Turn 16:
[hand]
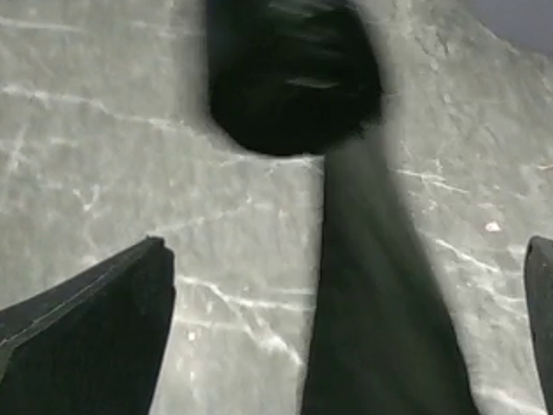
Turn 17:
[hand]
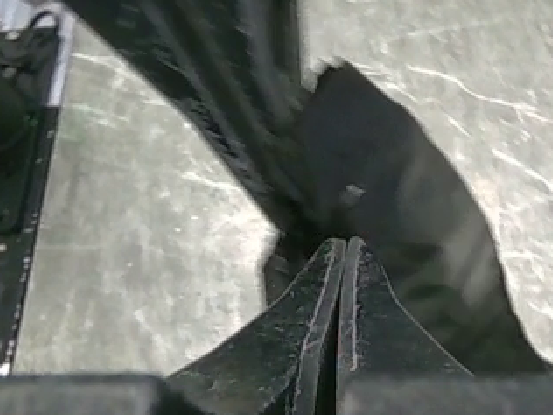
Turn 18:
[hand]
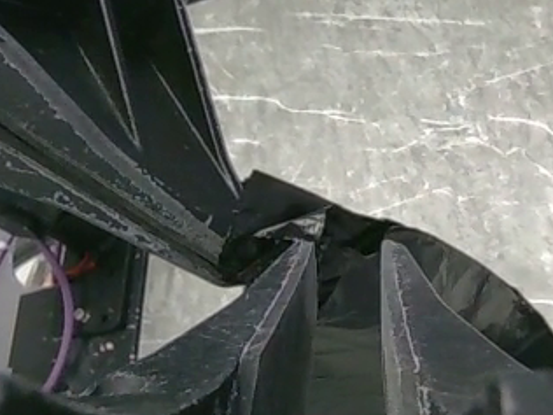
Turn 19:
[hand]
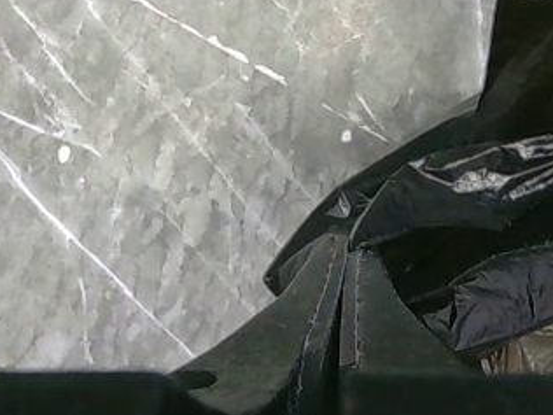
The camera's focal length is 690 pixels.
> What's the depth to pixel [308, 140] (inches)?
14.5
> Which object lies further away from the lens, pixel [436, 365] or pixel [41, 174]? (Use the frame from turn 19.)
pixel [41, 174]
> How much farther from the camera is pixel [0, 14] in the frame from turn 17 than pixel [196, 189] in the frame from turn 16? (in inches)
4.7
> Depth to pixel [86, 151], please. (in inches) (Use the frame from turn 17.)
23.7
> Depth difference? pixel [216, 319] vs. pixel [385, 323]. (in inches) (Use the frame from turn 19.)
11.2
